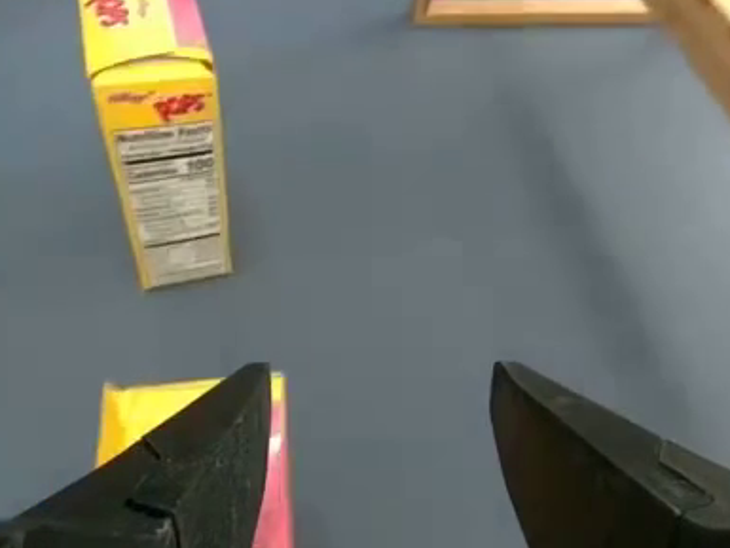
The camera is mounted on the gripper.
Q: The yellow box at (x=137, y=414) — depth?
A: around 13.6 centimetres
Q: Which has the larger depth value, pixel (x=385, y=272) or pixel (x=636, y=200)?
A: pixel (x=636, y=200)
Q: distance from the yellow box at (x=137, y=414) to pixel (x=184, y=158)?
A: around 13.0 centimetres
